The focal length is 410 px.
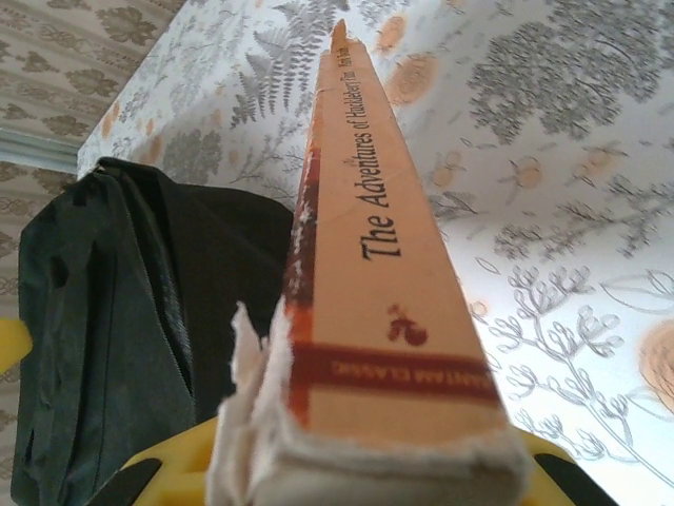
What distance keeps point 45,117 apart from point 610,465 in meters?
0.866

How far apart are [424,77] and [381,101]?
0.137 meters

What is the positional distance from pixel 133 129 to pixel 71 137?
11.68 inches

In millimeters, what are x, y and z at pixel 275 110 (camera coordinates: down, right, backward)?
(-119, -54, -343)

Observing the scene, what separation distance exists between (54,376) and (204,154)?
0.247 m

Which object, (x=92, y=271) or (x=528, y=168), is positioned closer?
(x=528, y=168)

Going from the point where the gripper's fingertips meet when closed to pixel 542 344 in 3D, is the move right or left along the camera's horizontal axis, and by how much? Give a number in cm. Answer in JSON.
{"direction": "right", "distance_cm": 9.3}

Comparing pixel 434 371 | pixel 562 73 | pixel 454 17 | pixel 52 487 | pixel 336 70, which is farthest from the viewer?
pixel 52 487

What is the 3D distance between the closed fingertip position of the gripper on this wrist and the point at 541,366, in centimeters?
13.5

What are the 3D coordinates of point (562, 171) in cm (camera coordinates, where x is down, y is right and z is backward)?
(-3.8, 10.4, -19.0)

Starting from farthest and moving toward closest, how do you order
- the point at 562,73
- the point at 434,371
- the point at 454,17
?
1. the point at 454,17
2. the point at 562,73
3. the point at 434,371

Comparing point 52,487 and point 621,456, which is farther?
point 52,487

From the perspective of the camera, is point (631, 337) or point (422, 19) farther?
point (422, 19)

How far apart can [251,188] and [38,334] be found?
0.951ft

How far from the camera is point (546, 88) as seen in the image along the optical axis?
197 mm

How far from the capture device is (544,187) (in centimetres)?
19.5

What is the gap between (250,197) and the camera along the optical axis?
0.979ft

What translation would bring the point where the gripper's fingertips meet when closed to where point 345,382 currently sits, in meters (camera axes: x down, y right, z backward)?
(-0.019, 0.000, 0.041)

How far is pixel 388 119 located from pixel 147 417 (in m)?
0.268

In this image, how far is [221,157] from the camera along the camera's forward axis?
396 mm

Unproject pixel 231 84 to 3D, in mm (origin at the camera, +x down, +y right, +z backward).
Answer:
(-162, -105, -394)

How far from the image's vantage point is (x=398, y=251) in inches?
2.83

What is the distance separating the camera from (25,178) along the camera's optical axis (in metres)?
0.737

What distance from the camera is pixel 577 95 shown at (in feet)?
0.615

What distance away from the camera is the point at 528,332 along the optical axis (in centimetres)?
19.6

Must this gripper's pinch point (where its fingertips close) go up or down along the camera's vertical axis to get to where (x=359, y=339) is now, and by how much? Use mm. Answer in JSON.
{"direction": "up", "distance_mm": 24}

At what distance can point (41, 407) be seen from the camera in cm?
38.4
